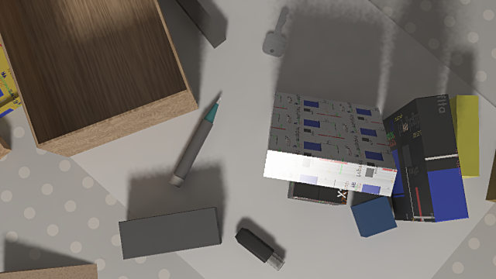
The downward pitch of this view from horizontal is 84 degrees.
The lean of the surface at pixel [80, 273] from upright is 71 degrees.
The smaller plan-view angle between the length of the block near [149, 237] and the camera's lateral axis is 9 degrees.
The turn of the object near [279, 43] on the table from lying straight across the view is 72 degrees.
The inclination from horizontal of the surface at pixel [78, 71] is 0 degrees.
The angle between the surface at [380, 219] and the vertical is 90 degrees.
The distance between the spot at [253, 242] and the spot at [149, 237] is 102 mm.
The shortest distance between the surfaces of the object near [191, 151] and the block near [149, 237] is 25 mm.
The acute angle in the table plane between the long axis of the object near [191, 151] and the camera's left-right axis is 63 degrees.
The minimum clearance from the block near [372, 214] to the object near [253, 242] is 80 mm.
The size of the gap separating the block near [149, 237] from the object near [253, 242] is 13 mm.
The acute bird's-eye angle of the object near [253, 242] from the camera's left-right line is 38 degrees.
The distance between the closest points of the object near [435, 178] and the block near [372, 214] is 6 mm.
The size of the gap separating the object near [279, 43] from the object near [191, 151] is 65 mm.
